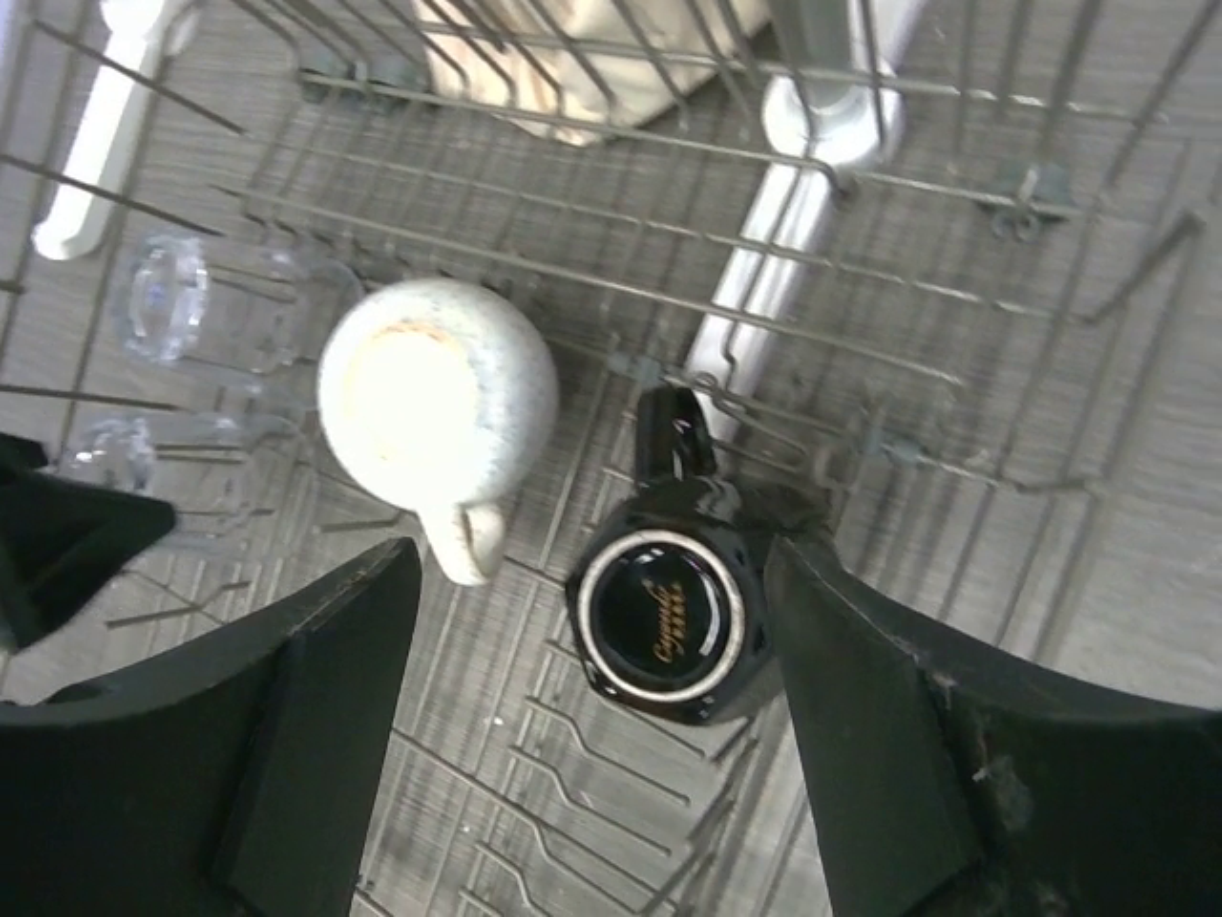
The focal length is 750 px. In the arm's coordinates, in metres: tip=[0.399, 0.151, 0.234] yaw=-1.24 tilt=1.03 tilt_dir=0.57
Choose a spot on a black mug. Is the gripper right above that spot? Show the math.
Black mug: pixel (669, 612)
Going straight down, the gripper lands at: (672, 554)
Offset right in the image ≈ -0.002 m
Offset up in the image ≈ -0.016 m
Image right, in the arm's axes = (cos(yaw), sin(yaw)) = (cos(-1.24), sin(-1.24)) = (0.325, -0.946)
Image up, in the arm's axes = (-sin(yaw), cos(yaw)) = (0.946, 0.325)
Move = offset right × image right + offset up × image up = -0.002 × (0.325, -0.946) + (-0.016) × (0.946, 0.325) = (-0.016, -0.003) m
Goal = tip + move = (0.399, 0.151) + (-0.016, -0.003) = (0.383, 0.148) m
Length of the move = √((-0.016)² + (-0.003)²) = 0.016 m
Lined up (within 0.02 m)? 0.016 < 0.02, so yes
